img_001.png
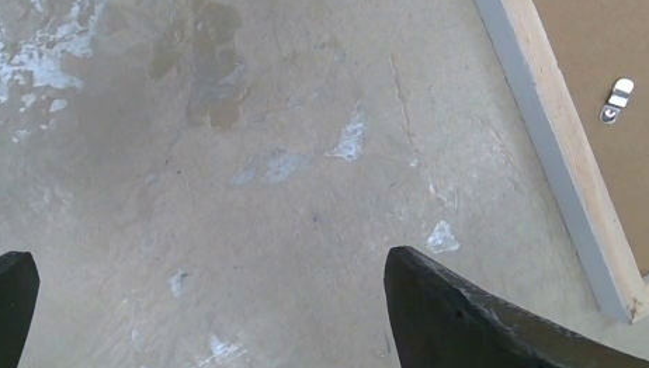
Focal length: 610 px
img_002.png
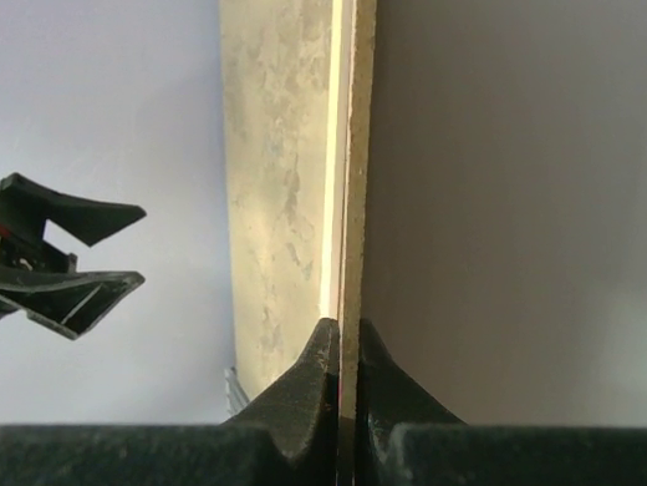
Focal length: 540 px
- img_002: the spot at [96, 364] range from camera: 81 cm
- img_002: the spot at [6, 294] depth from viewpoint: 44 cm
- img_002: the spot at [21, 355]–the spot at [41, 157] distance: 28 cm
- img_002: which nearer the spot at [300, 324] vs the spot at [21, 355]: the spot at [300, 324]
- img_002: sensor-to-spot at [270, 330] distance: 64 cm
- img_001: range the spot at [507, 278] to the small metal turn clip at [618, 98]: 11 cm
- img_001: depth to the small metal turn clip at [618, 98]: 33 cm
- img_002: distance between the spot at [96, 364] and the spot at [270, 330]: 33 cm
